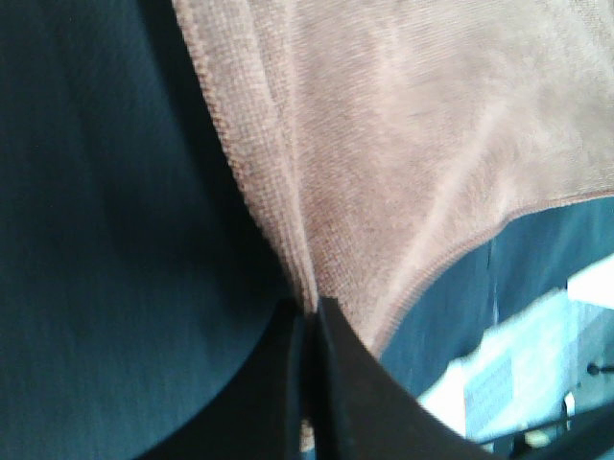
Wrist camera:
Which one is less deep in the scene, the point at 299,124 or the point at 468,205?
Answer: point at 299,124
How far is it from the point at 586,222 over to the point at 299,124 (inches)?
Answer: 9.1
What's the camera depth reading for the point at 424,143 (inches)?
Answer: 7.2
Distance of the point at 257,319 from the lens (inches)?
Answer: 6.1
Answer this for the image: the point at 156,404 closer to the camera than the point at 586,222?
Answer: Yes
